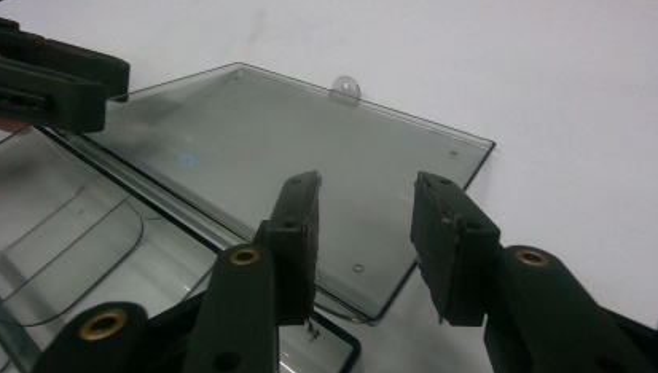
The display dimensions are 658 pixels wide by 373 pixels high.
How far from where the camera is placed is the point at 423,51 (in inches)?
9.39

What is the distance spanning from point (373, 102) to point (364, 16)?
0.112 m

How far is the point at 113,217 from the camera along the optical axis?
17.7 cm

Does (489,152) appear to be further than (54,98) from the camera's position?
Yes

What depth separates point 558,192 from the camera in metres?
0.155

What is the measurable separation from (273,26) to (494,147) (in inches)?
8.19

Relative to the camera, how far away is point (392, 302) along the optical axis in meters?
0.133

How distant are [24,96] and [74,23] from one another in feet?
0.920

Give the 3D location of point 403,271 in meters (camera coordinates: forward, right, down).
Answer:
(0.141, 0.030, 0.035)

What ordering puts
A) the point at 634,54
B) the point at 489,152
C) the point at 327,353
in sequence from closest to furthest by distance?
the point at 327,353 → the point at 489,152 → the point at 634,54

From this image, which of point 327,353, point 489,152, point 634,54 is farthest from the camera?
point 634,54

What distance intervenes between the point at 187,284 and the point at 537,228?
151 mm

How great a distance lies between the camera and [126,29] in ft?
1.062

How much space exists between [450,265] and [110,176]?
0.417 ft

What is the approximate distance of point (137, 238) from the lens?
16.6 cm

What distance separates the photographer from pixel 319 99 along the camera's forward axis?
0.719 ft

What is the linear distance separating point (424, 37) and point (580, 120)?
0.391ft

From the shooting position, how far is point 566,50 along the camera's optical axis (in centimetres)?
22.0

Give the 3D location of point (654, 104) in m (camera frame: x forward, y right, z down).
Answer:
(0.180, 0.172, -0.043)

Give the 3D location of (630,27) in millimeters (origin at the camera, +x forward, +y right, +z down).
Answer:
(226, 199, -105)

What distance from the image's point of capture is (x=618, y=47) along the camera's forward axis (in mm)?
214

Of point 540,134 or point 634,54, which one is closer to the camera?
point 540,134

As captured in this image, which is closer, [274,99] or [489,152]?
[489,152]
